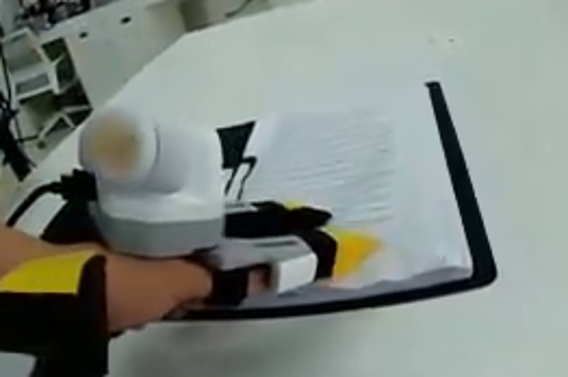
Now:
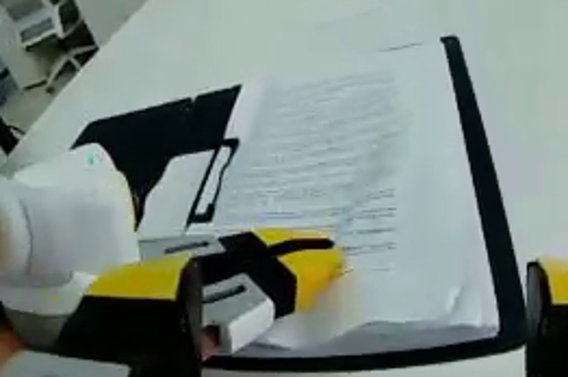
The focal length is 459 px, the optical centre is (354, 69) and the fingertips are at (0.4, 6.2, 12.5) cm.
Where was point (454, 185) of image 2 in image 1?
[437, 185]
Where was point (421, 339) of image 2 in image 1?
[417, 281]
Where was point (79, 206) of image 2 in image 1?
[193, 141]
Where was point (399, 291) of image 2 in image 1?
[397, 250]
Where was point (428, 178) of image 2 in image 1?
[416, 180]
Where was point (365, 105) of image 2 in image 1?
[362, 132]
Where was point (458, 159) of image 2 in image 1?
[440, 168]
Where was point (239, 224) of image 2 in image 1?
[265, 199]
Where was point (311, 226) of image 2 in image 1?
[322, 212]
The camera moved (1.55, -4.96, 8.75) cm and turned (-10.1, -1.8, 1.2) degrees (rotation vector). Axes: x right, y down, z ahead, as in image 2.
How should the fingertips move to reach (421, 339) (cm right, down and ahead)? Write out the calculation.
Match in image 1: (417, 281)
Lens distortion: too large to triangulate
Depth ≈ 20.1 cm
Right of the camera ≈ 3.4 cm
Down from the camera ≈ 13.6 cm
Offset = (right, down, depth) - fingertips = (3.4, 13.6, 20.1) - (0.4, 6.2, 12.5) = (3.0, 7.4, 7.6) cm
If I closed now, would that point be between the fingertips? no
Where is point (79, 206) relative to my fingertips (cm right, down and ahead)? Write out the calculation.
Match in image 1: (193, 141)
Lens distortion: too large to triangulate
Depth ≈ 13.9 cm
Right of the camera ≈ -10.0 cm
Down from the camera ≈ 5.0 cm
Offset = (right, down, depth) - fingertips = (-10.0, 5.0, 13.9) - (0.4, 6.2, 12.5) = (-10.4, -1.2, 1.4) cm
If I closed now, would that point be between the fingertips? no
